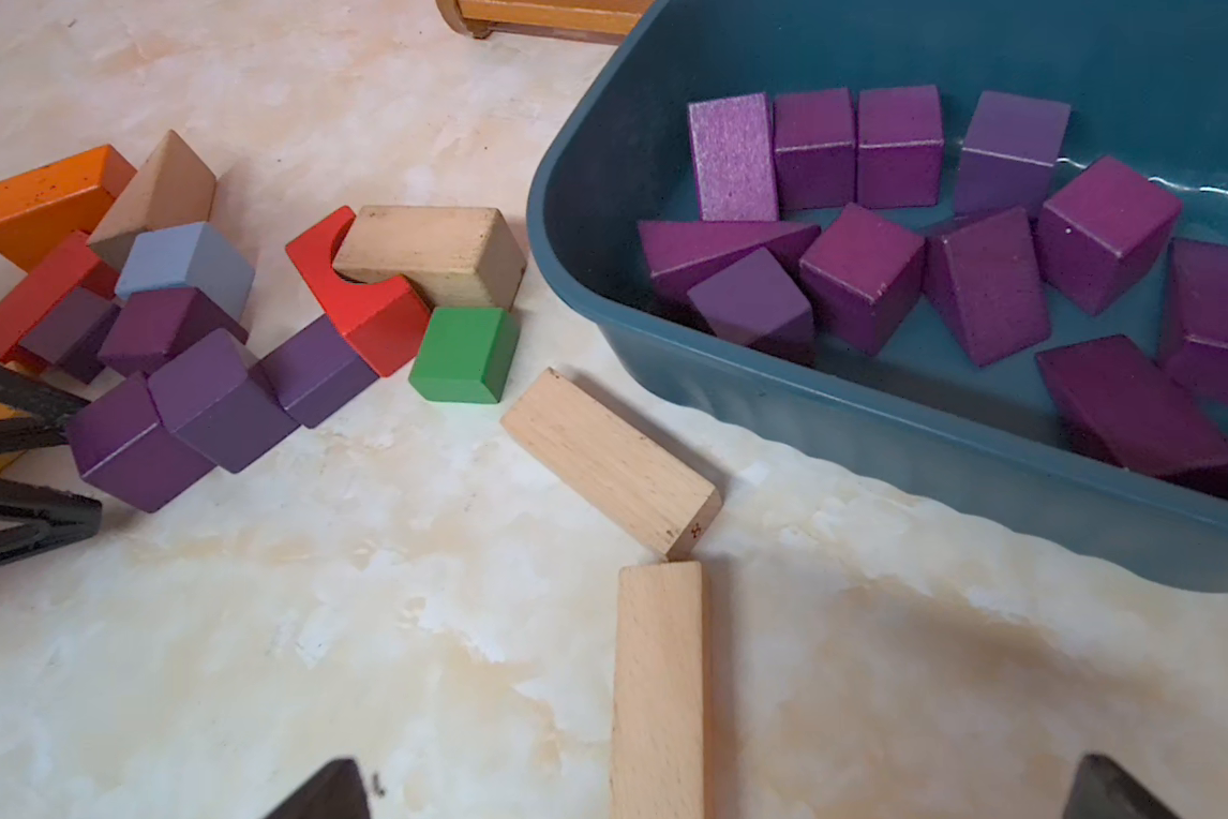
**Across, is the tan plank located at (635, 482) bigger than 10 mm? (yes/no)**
Yes.

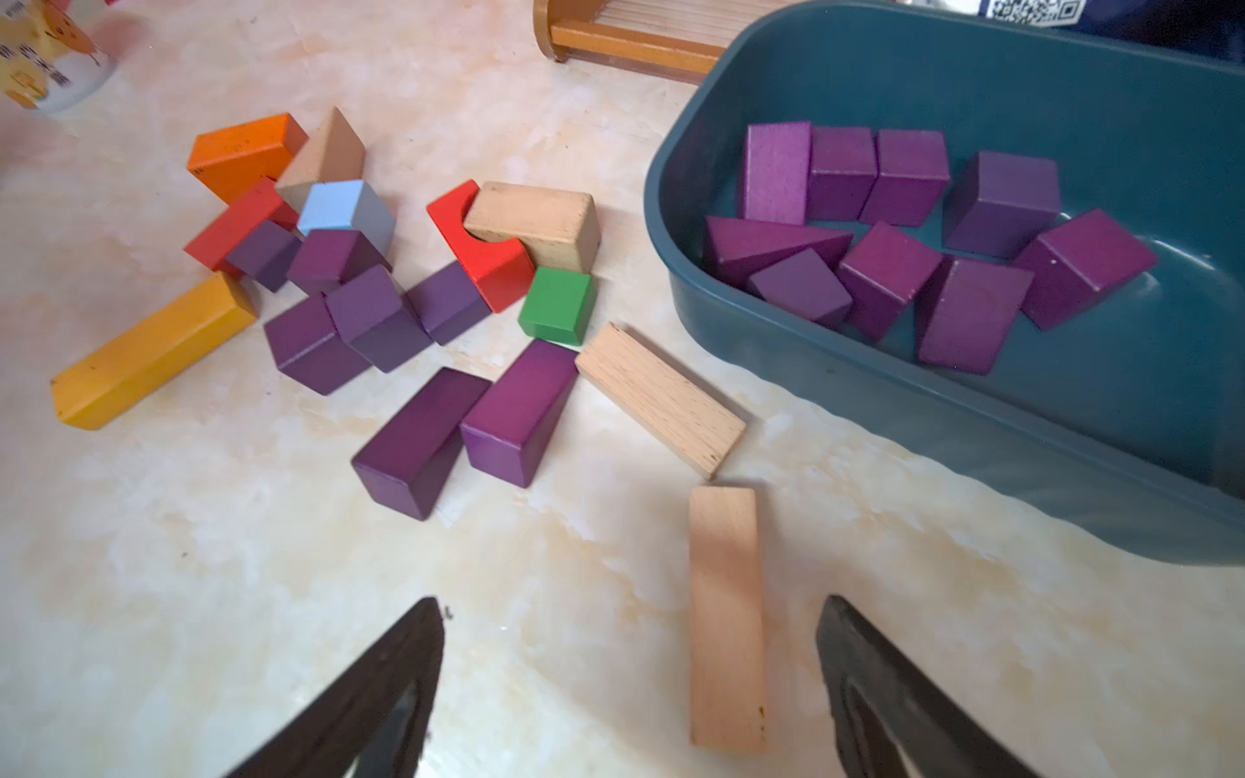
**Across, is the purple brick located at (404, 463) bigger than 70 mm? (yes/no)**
No.

